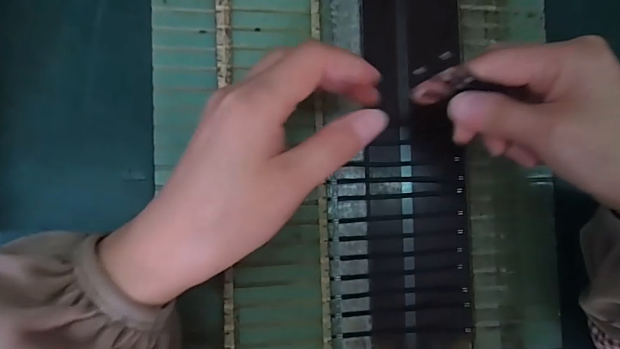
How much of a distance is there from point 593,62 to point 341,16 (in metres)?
0.15

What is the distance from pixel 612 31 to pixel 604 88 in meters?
0.16

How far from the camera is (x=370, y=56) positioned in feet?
0.89

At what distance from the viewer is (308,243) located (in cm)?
25.0

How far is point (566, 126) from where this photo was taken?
17.6 centimetres

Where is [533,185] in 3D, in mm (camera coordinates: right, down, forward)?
(155, 8, 265)

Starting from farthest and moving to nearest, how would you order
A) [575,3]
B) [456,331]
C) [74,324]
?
[575,3] > [456,331] > [74,324]

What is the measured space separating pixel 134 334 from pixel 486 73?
0.669ft

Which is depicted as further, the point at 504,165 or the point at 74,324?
the point at 504,165

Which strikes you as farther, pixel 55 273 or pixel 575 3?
pixel 575 3

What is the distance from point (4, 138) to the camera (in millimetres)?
261

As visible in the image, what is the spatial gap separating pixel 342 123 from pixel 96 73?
164 mm

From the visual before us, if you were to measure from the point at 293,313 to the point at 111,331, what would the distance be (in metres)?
0.10

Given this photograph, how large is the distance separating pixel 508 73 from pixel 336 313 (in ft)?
0.56

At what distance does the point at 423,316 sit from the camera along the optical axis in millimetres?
252

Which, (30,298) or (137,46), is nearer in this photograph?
(30,298)

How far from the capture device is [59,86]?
26.4 cm

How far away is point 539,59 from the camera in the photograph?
0.612 ft

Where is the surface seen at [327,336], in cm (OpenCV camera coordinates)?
(1.2, 10.0, 24.4)

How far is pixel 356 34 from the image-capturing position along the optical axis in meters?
0.27

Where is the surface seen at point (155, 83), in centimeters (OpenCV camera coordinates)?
(-9.0, -5.4, 26.3)

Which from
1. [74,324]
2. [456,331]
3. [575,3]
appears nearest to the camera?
[74,324]

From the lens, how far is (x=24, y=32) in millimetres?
266
